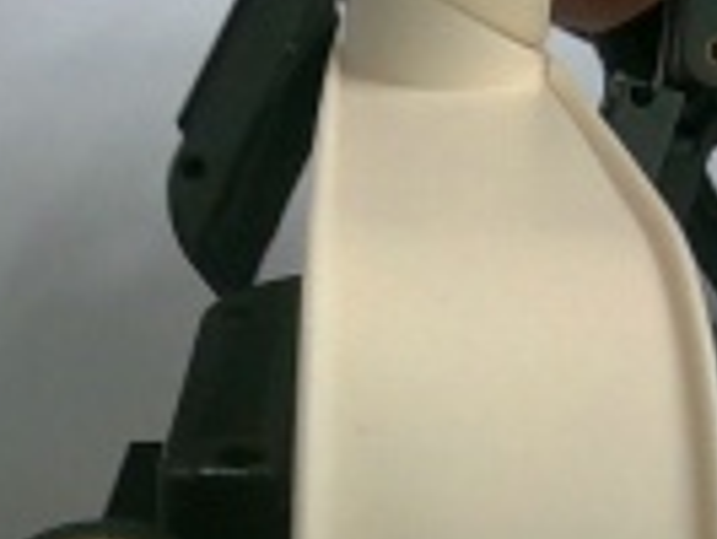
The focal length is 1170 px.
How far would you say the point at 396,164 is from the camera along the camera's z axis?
90 millimetres

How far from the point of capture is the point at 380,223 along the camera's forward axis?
8.4cm

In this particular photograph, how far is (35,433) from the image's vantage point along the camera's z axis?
0.243m

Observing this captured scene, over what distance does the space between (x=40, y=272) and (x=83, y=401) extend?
42 millimetres

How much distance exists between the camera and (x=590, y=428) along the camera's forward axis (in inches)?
2.90

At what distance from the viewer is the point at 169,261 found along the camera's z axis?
0.304 metres

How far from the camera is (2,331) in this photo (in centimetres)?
26.2

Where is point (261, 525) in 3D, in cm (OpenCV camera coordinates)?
(-0.7, 1.7, 7.8)

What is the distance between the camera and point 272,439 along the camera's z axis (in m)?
0.083

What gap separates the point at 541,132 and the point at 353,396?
3.1cm

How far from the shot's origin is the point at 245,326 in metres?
0.102

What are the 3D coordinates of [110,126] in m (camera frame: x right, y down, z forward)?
(-0.072, -0.041, 0.340)

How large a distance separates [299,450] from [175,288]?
0.228 metres

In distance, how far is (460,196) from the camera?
87mm

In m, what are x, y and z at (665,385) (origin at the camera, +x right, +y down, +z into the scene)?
(0.020, 0.008, 0.075)
